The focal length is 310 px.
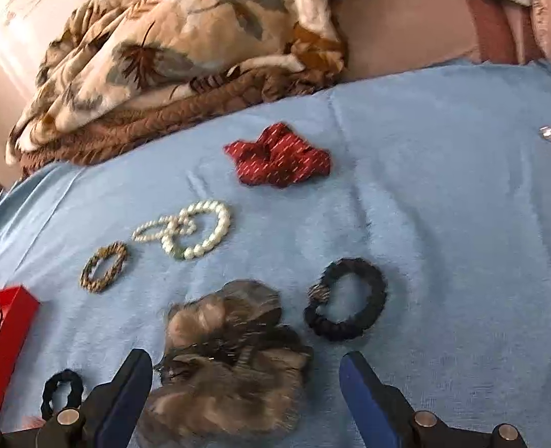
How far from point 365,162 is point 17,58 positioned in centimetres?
113.3

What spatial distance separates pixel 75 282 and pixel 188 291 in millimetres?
164

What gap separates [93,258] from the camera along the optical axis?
29.4cm

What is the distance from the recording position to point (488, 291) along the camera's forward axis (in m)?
0.162

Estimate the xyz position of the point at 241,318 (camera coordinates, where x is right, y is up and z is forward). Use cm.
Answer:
(-1.7, -4.6, 14.7)

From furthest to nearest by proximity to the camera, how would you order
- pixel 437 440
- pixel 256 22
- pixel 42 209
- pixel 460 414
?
pixel 42 209 > pixel 256 22 > pixel 460 414 > pixel 437 440

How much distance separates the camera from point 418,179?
0.817 feet

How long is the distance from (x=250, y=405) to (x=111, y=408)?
71 mm

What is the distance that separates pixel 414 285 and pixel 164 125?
0.467 m

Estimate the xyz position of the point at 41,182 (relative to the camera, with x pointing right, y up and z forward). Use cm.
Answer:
(-50.5, 11.4, 54.5)

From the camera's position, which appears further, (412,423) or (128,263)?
(128,263)

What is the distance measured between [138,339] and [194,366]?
0.112 meters

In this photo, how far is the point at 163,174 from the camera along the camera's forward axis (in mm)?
395

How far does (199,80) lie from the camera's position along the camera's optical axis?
45.0cm

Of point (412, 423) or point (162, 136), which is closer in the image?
point (412, 423)

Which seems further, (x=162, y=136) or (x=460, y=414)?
(x=162, y=136)

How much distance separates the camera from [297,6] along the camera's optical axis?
0.378 m

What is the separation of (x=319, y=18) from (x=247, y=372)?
1.452ft

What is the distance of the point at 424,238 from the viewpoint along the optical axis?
206mm

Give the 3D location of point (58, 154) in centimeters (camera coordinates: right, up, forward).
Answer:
(-49.1, 18.1, 58.5)

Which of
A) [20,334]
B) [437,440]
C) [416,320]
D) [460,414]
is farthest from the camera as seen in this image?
[20,334]

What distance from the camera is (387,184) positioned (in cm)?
25.5

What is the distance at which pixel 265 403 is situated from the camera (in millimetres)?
122
